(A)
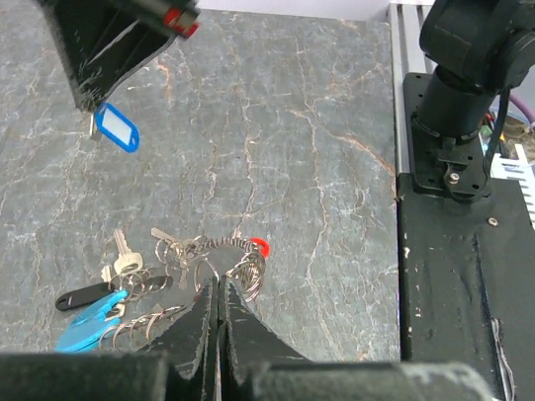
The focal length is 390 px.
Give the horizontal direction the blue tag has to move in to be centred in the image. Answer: right
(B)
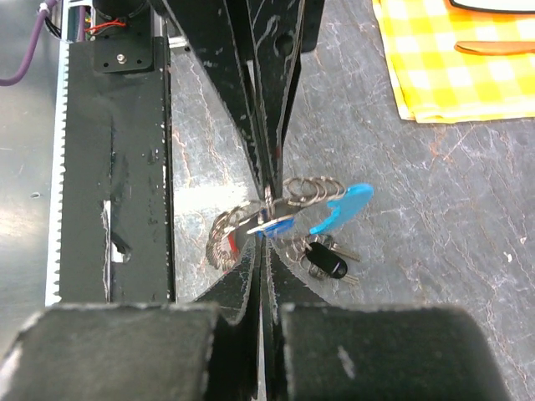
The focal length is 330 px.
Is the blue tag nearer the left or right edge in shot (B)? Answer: right
